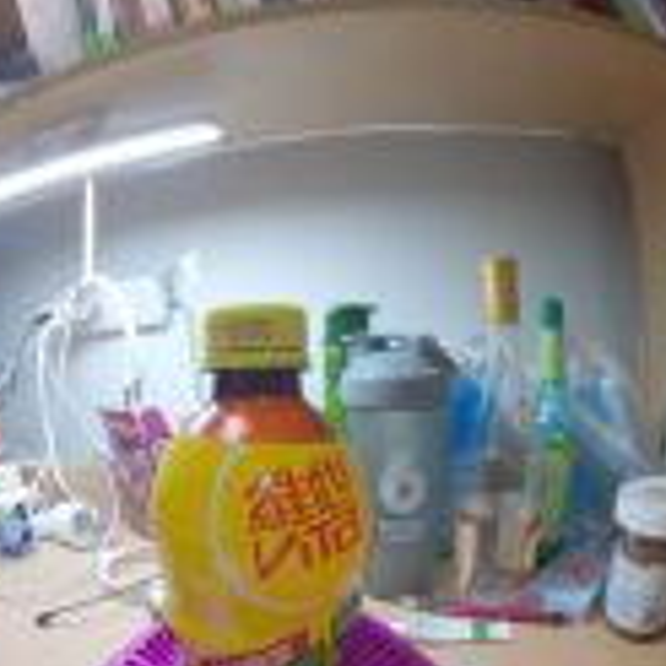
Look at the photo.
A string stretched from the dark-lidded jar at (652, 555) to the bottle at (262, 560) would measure 0.322 m.
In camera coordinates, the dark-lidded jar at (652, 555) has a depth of 0.253 m.
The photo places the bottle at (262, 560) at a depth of 0.083 m.
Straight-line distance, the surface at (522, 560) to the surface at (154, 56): 0.491 m.
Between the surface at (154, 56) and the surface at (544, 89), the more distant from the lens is the surface at (544, 89).
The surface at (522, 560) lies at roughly 0.338 m from the camera.
